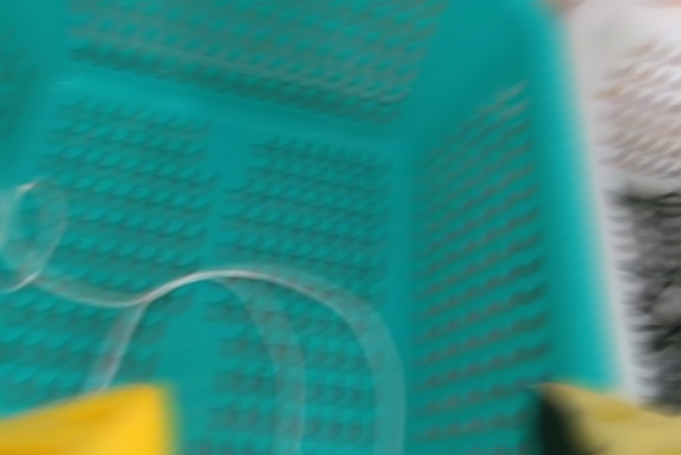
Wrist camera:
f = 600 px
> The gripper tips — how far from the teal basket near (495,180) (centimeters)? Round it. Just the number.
18
